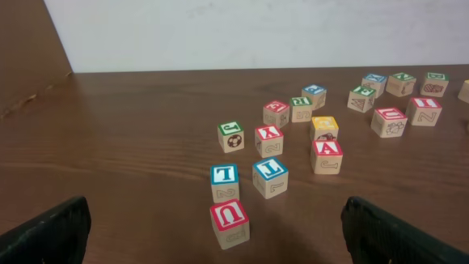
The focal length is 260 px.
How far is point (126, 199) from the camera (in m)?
0.32
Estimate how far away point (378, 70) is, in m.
0.54
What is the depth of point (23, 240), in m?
0.07
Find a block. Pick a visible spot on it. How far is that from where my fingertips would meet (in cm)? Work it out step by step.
Where the fingertips would meet: at (211, 211), depth ≈ 9.5 cm
Block: at (230, 220), depth ≈ 24.5 cm
Ahead = object depth - fingertip depth = 24.5 - 9.5 = 15.0 cm
Right of the fingertips ≈ 1.7 cm
Down from the fingertips ≈ 6.1 cm
Total distance = sqrt(ahead^2 + right^2 + down^2) = sqrt(15.0^2 + 1.7^2 + 6.1^2) = 16.3 cm
